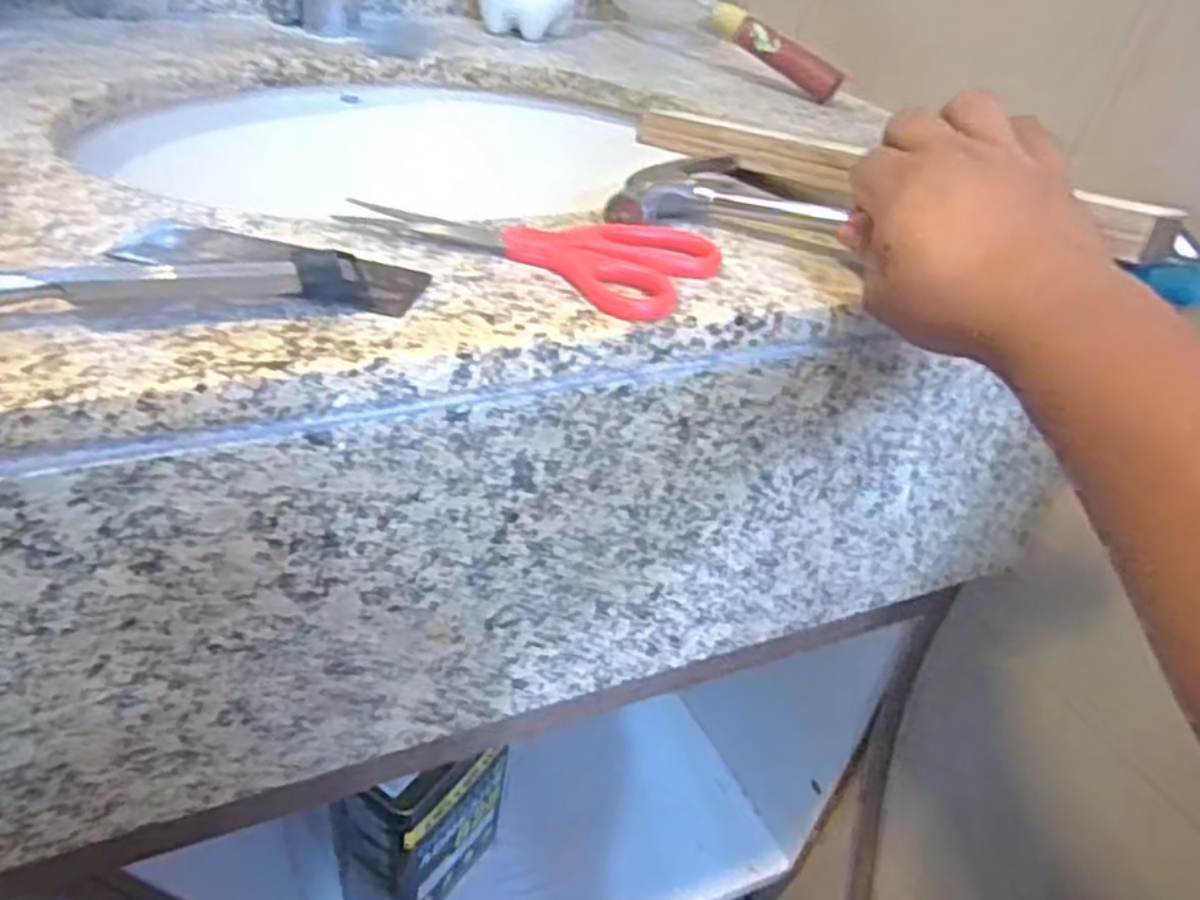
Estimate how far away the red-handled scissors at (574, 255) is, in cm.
41.1
